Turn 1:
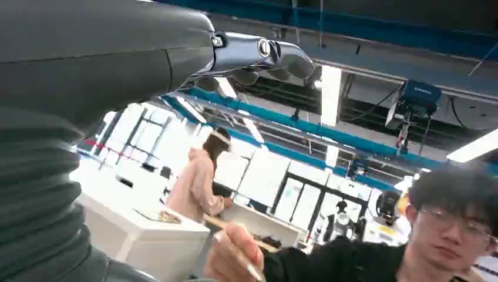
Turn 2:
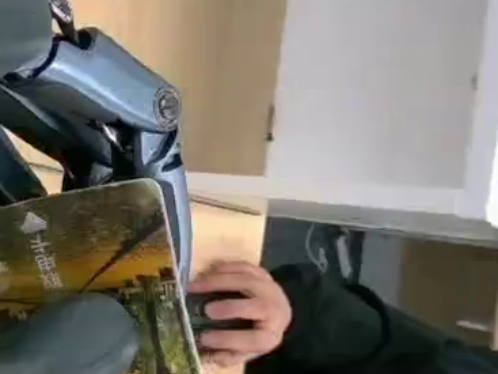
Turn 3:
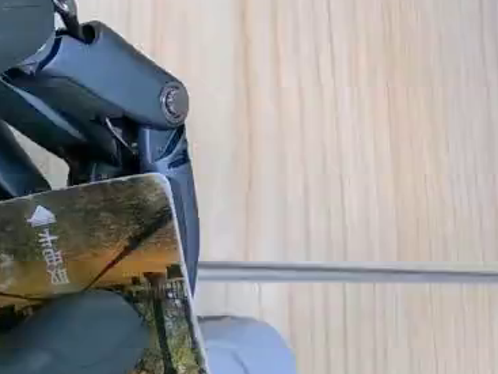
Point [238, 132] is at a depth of 191 millimeters.
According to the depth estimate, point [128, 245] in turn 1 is 313 millimeters from the camera.
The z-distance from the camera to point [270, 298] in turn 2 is 597 millimeters.
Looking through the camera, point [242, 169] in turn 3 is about 189 millimeters away.
